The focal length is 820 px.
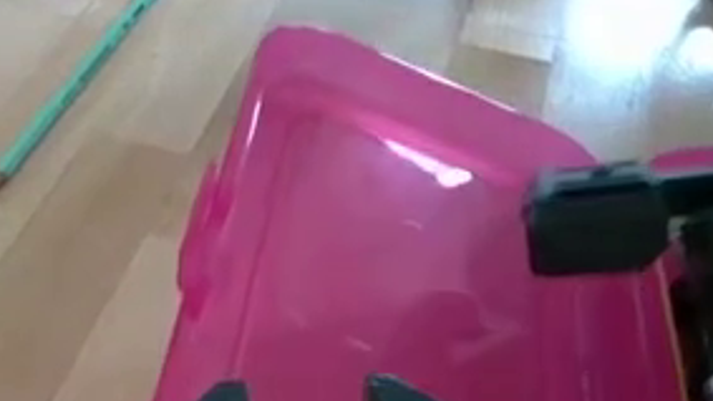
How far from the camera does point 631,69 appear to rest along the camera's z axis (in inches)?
17.21

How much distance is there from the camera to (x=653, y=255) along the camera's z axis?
22.7 centimetres

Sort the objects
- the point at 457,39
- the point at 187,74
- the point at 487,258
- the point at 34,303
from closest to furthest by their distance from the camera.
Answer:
the point at 34,303
the point at 487,258
the point at 187,74
the point at 457,39

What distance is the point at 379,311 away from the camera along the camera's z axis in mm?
298

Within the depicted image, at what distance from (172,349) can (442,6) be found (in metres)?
0.26

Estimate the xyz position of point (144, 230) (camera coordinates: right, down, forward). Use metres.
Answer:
(-0.085, 0.012, 0.319)

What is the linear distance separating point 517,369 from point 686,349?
61 millimetres

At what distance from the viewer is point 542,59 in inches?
17.13

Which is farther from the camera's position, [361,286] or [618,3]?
[618,3]

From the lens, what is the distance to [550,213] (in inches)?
8.97

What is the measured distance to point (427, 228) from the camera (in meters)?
0.33

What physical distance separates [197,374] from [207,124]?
0.450ft

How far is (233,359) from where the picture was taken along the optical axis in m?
0.28

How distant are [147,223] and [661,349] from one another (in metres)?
0.19

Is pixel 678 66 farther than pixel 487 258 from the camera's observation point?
Yes

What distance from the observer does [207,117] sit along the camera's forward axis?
37.4 centimetres

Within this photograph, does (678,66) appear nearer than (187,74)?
No

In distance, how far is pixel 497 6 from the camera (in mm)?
466

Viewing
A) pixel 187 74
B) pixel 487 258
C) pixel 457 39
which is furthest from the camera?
pixel 457 39

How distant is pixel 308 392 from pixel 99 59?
212mm

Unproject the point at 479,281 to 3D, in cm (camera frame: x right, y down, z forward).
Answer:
(4.4, 3.0, 31.4)

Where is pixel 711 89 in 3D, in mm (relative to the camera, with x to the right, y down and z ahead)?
(166, -51, 432)

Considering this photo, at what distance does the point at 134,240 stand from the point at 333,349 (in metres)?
0.09
